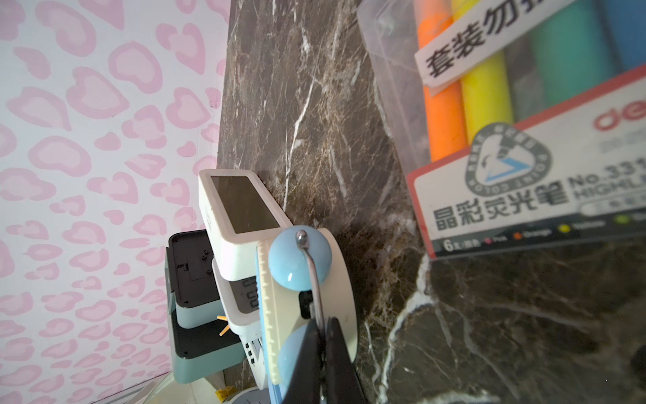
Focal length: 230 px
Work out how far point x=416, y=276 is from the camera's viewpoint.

130 millimeters

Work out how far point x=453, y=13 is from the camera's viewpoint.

95 millimeters

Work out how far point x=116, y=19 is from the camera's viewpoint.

345 millimeters

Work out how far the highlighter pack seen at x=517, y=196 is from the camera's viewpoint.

79 millimeters

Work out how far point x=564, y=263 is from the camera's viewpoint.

83 millimeters

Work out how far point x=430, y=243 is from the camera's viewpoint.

105 millimeters

